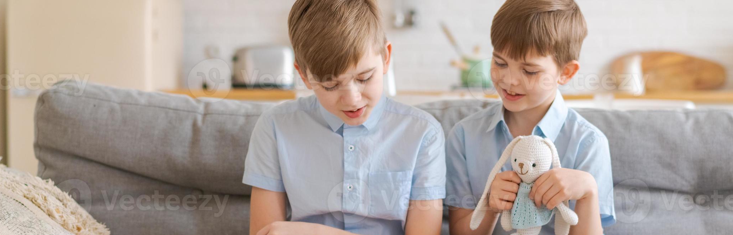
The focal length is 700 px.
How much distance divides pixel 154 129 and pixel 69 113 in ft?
0.61

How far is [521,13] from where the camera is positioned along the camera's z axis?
129cm

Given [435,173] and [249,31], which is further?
[249,31]

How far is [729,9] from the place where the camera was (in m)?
3.71

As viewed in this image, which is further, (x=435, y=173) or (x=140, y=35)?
(x=140, y=35)

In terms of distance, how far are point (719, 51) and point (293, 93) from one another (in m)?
2.32

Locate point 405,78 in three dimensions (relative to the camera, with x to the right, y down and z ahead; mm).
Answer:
(225, -222, 3961)

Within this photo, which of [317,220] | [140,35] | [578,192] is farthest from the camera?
[140,35]

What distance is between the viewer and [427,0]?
3.92m

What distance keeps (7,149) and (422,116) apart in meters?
3.09

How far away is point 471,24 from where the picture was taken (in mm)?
3887

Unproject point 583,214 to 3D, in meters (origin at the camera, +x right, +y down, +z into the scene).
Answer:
(0.38, 0.17, 1.20)

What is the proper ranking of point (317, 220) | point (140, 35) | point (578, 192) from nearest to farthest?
point (578, 192), point (317, 220), point (140, 35)

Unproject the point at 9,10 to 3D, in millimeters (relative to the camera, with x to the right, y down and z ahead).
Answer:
(-1758, -525, 3569)

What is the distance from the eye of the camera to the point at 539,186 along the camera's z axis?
3.76 ft

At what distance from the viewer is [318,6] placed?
4.07 ft

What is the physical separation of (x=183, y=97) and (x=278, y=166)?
471mm

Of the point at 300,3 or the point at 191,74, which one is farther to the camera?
the point at 191,74

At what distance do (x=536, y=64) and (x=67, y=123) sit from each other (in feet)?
3.37

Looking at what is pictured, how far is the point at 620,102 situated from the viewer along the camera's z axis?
9.12 ft

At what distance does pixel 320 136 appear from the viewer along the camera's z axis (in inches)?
52.9

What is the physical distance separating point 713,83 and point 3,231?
3.53 metres

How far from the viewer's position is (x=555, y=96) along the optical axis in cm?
134
